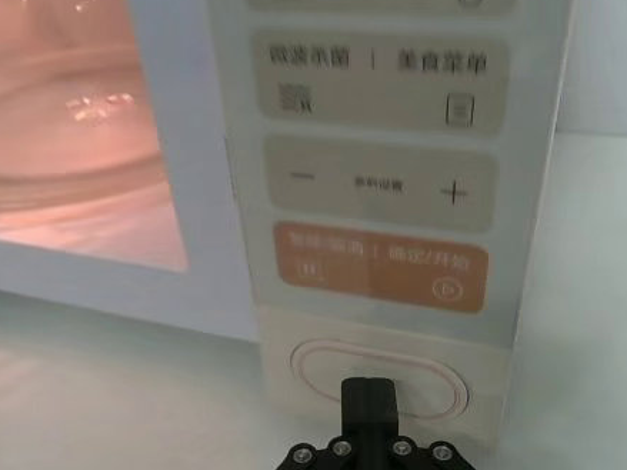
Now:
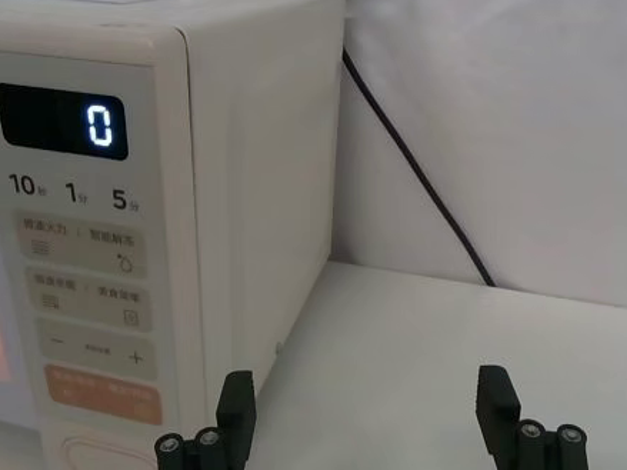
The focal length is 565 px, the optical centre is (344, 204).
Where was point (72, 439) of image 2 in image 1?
[310, 342]
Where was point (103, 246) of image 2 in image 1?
out of view
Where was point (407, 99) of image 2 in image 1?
out of view
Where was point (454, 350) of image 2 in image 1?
out of view
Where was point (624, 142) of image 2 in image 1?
out of view
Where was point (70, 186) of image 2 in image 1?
out of view
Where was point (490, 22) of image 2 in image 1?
out of view
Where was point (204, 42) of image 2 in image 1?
out of view
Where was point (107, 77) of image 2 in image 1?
out of view
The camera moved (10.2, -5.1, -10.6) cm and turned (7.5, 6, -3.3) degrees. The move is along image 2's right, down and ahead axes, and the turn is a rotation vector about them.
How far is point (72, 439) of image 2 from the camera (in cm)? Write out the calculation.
Same point in image 1: (310, 342)
Lens distortion: small
Corrected for the turn = (310, 342) rotated by (-7.5, -6, 3.3) degrees = (237, 422)
Parallax in x = 237 - 72 = 165 px
Pixels from centre = 237 - 344 = -107 px
Depth = (focal length × move right - pixels from centre × move ahead) / parallax = (565 × 10.2 - (-107) × (-10.6)) / 165 = (5763 - 1134.2) / 165 = 4628.8 / 165 = 28.1 cm
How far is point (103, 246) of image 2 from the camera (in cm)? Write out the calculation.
Same point in image 1: out of view, so can't triangulate
Depth by eye ≈ 22.3 cm
